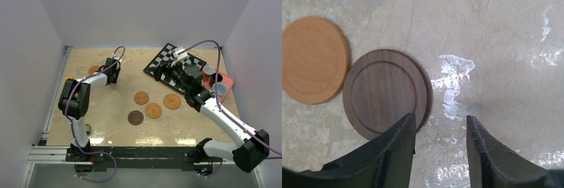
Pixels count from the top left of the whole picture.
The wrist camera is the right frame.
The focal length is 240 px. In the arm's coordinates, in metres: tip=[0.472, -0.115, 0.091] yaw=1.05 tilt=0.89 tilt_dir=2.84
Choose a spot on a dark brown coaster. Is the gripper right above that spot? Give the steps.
Dark brown coaster: pixel (386, 93)
Where the gripper would land: (463, 110)
Offset right in the image ≈ -0.072 m
Offset up in the image ≈ 0.014 m
Image right, in the arm's axes = (cos(yaw), sin(yaw)) = (cos(1.05), sin(1.05)) = (0.498, 0.867)
Image up, in the arm's axes = (-sin(yaw), cos(yaw)) = (-0.867, 0.498)
Move = offset right × image right + offset up × image up = -0.072 × (0.498, 0.867) + 0.014 × (-0.867, 0.498) = (-0.048, -0.055) m
New position = tip + move = (0.472, -0.115) + (-0.048, -0.055) = (0.424, -0.170) m
Length of the move = √((-0.048)² + (-0.055)²) = 0.073 m
Lined up (within 0.02 m)? 0.073 ≥ 0.02, so no
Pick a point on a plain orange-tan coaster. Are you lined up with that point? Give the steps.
Plain orange-tan coaster: pixel (311, 59)
Where the gripper would land: (463, 110)
Offset right in the image ≈ -0.156 m
Offset up in the image ≈ 0.047 m
Image right, in the arm's axes = (cos(yaw), sin(yaw)) = (cos(1.05), sin(1.05)) = (0.498, 0.867)
Image up, in the arm's axes = (-sin(yaw), cos(yaw)) = (-0.867, 0.498)
Move = offset right × image right + offset up × image up = -0.156 × (0.498, 0.867) + 0.047 × (-0.867, 0.498) = (-0.118, -0.112) m
New position = tip + move = (0.472, -0.115) + (-0.118, -0.112) = (0.354, -0.227) m
Length of the move = √((-0.118)² + (-0.112)²) = 0.163 m
Lined up (within 0.02 m)? 0.163 ≥ 0.02, so no
